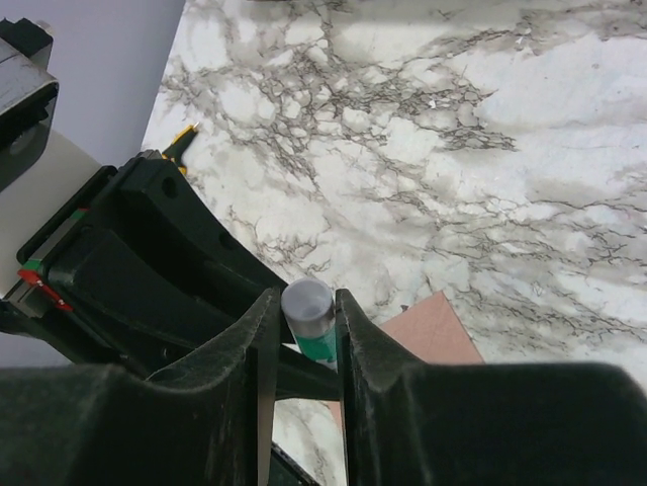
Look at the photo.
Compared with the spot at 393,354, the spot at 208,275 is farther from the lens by 7.8 centimetres.
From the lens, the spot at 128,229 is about 14.8 centimetres away.
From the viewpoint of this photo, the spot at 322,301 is 14.7 centimetres away.
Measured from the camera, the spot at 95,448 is 3.7 centimetres away.
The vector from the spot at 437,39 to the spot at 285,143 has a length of 19.8 centimetres.
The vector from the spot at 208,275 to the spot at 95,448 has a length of 12.9 centimetres.
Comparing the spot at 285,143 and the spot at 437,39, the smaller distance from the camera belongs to the spot at 437,39.
